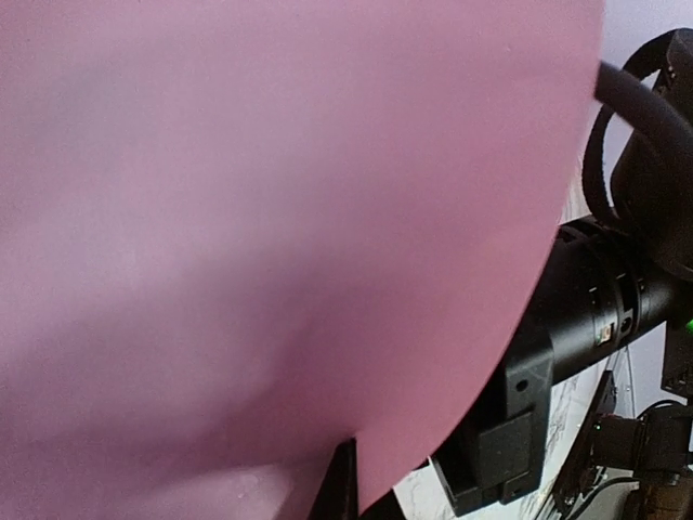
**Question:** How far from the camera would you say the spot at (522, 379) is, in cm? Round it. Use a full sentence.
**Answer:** The estimated depth of the spot at (522, 379) from the camera is 7 cm.

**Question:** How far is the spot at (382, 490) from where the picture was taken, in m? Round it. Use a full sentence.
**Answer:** From where the picture was taken, the spot at (382, 490) is about 0.07 m away.

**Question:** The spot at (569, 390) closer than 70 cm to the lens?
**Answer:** yep

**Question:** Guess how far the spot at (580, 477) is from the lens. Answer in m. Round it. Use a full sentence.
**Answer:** Relative to the camera, the spot at (580, 477) sits at a depth of 0.32 m.

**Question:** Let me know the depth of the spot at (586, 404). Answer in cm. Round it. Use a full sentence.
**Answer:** The depth of the spot at (586, 404) is 34 cm.

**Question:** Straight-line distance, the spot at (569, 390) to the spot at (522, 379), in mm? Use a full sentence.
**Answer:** The real-world distance between the spot at (569, 390) and the spot at (522, 379) is approximately 326 mm.

